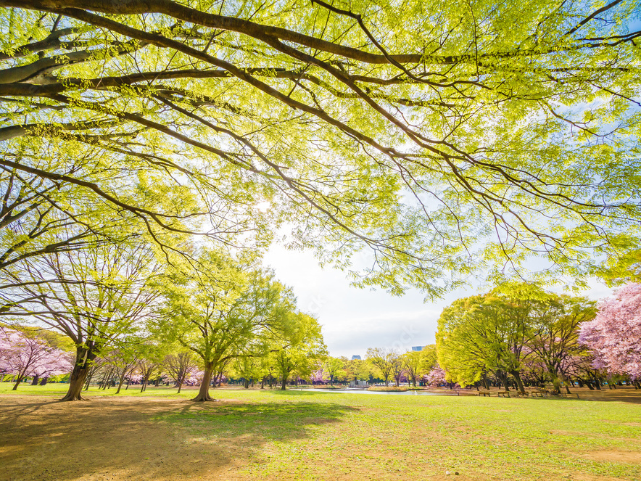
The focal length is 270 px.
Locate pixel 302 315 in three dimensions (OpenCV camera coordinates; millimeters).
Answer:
(-1342, 5565, 20083)

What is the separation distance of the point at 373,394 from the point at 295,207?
88.8ft

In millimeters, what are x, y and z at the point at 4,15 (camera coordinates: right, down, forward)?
(-4448, -3161, 3789)

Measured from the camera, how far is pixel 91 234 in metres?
6.11

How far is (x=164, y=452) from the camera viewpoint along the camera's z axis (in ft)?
16.1

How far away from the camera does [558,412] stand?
10.8 m

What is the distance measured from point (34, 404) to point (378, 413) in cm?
1421

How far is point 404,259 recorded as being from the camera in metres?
4.68

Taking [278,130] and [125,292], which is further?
[125,292]

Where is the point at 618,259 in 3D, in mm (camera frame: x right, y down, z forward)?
(4187, 268, 3835)

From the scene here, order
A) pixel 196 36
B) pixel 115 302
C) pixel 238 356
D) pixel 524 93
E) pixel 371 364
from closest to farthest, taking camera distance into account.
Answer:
pixel 524 93, pixel 196 36, pixel 115 302, pixel 238 356, pixel 371 364

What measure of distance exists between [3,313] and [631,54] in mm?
11616

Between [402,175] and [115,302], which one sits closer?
[402,175]

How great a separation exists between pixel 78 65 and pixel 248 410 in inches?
494

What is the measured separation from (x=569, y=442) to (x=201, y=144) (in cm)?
908

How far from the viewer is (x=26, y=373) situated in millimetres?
28023

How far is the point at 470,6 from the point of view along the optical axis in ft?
9.42

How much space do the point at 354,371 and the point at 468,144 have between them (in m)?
77.5

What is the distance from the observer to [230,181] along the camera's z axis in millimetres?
5165

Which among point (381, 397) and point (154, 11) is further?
point (381, 397)

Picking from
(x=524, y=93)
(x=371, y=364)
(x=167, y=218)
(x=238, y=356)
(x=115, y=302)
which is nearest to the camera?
(x=524, y=93)

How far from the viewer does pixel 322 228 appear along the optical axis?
5.32 m

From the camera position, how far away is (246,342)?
15.2m
